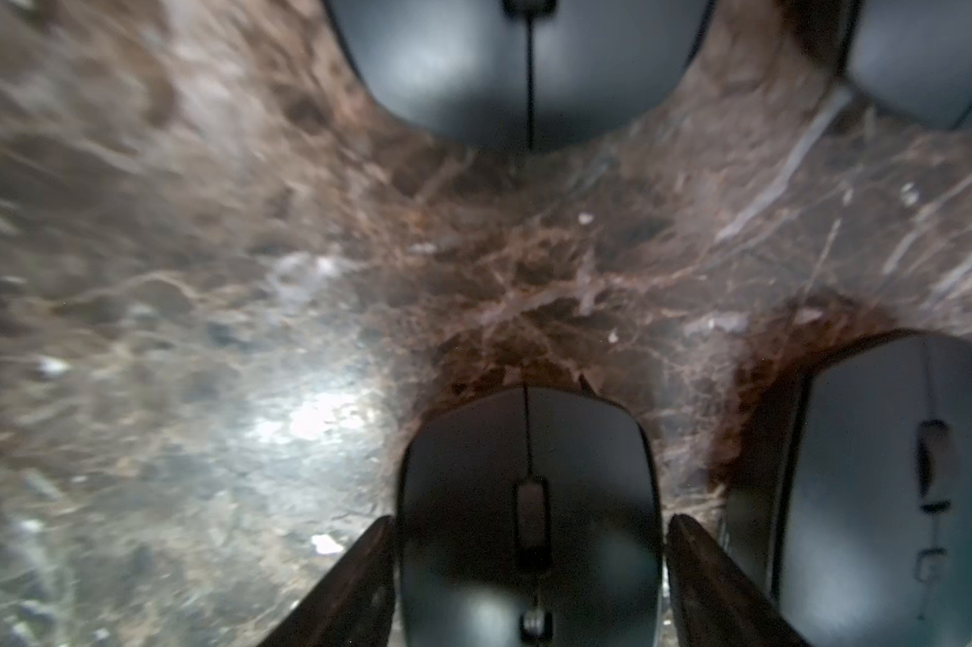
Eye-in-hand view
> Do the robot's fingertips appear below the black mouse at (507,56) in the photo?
yes
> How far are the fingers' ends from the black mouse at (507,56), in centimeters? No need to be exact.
9
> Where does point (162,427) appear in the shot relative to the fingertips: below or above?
above
